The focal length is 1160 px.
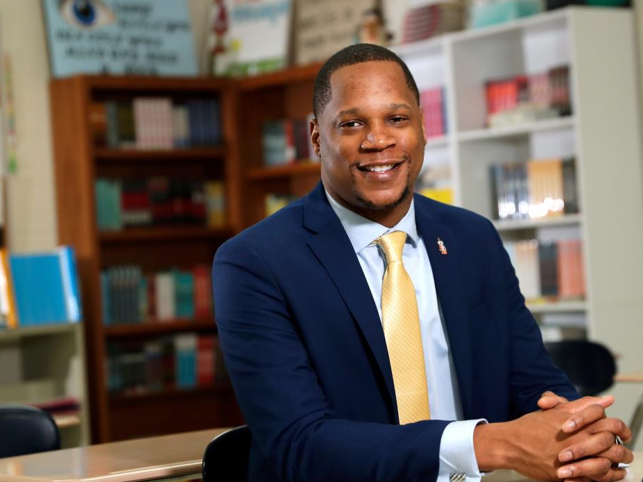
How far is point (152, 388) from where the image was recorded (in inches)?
238

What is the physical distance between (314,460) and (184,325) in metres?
4.26

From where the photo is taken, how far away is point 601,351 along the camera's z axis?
153 inches

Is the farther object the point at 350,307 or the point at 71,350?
the point at 71,350

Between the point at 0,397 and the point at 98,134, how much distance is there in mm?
1429

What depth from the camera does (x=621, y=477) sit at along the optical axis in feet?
5.89

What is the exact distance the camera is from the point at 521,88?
16.5 feet

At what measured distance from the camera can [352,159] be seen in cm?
209

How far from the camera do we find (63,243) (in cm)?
595

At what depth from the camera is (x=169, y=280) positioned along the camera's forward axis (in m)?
6.09

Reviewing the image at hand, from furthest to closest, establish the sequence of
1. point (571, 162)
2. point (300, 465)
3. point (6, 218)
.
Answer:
1. point (6, 218)
2. point (571, 162)
3. point (300, 465)

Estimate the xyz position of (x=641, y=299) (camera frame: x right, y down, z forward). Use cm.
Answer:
(132, 24, 479)

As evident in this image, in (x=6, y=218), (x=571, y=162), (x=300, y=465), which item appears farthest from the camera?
(x=6, y=218)

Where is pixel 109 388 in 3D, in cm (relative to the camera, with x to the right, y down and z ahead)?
(-108, 75, 590)

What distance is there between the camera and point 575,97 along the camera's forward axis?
4669mm

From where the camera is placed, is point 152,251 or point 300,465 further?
point 152,251

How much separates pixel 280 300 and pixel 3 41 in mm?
4327

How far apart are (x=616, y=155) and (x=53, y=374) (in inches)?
113

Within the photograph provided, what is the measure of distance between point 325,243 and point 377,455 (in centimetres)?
46

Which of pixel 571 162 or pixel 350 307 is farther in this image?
pixel 571 162

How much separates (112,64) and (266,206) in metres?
1.12

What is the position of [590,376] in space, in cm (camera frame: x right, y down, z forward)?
(89, 45, 384)

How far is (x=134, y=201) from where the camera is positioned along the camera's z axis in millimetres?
6052
